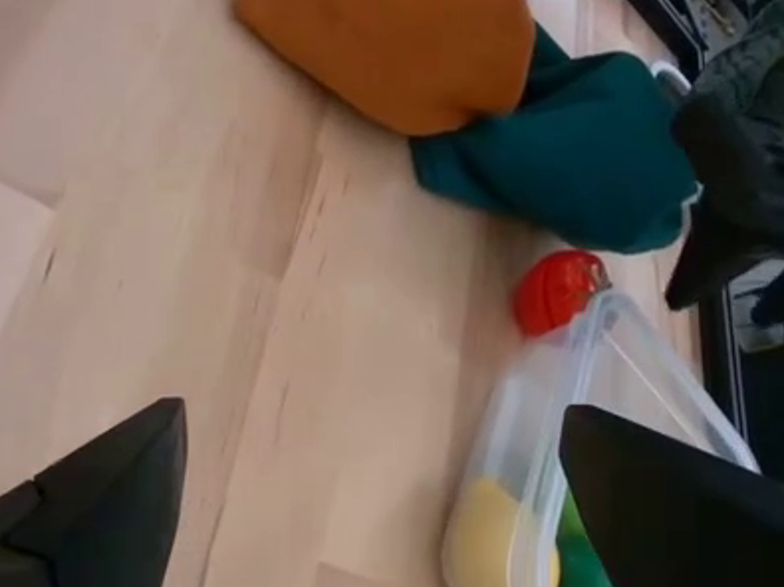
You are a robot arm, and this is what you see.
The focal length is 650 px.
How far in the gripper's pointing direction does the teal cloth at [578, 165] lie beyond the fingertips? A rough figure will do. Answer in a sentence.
The forward distance from the fingertips along the gripper's pointing direction to the teal cloth at [578, 165] is 26 cm.

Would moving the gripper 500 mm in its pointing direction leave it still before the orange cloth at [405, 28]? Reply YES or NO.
NO

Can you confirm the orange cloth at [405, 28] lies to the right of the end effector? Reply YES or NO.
YES

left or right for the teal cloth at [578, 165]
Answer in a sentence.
From the hand's current position, the teal cloth at [578, 165] is to the right.

